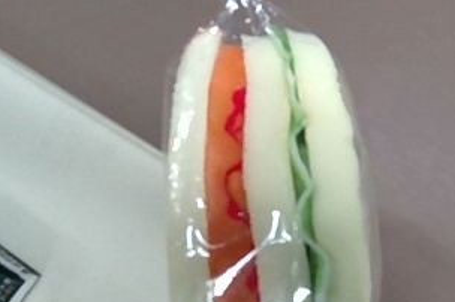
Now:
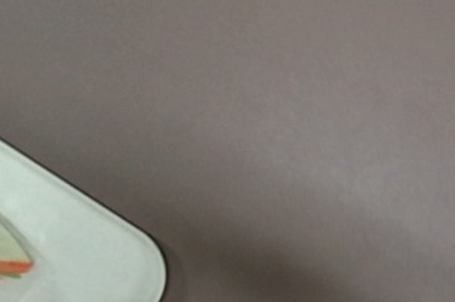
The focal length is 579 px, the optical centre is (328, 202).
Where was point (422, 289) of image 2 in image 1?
out of view
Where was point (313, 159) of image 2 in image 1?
[413, 140]
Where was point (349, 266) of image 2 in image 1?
[448, 240]
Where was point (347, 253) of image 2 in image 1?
[447, 227]
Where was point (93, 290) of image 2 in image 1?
hidden
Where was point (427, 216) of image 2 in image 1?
out of view
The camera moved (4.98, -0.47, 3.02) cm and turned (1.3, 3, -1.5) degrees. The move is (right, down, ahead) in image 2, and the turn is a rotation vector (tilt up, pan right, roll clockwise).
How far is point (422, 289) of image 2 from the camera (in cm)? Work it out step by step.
Same point in image 1: out of view, so can't triangulate
Depth by eye ≈ 39.4 cm
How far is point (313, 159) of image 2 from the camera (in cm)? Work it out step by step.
Same point in image 1: (413, 140)
Lens distortion: small
With the camera's turn undone = (413, 140) rotated by (-1.3, -3, 1.5) degrees = (383, 155)
Disparity in x = 383 − 313 = 70 px
Pixels from centre = 383 − 328 = 55 px
Depth = (focal length × move right − pixels from centre × move ahead) / disparity = (579 × 4.98 − 55 × 3.02) / 70 = (2883.42 − 166.1) / 70 = 2717.32 / 70 = 38.8 cm
